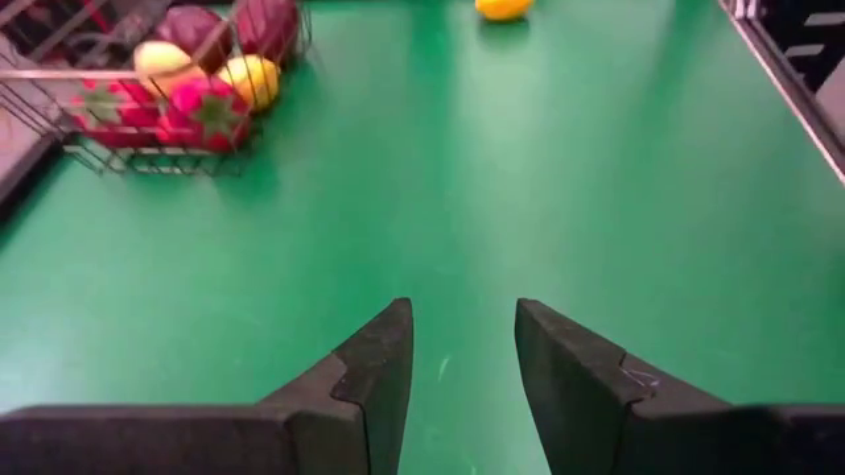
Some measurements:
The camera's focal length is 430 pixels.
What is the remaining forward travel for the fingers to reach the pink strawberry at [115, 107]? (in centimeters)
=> About 30.8 centimeters along the axis.
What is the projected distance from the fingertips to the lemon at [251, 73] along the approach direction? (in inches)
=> I'd say 14.1 inches.
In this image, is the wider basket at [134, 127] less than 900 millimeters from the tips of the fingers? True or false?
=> true
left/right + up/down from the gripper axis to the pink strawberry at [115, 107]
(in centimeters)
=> You'd move 29.5 centimeters to the left and 3.9 centimeters up.
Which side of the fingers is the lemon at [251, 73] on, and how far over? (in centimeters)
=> I'd say 18.5 centimeters to the left.
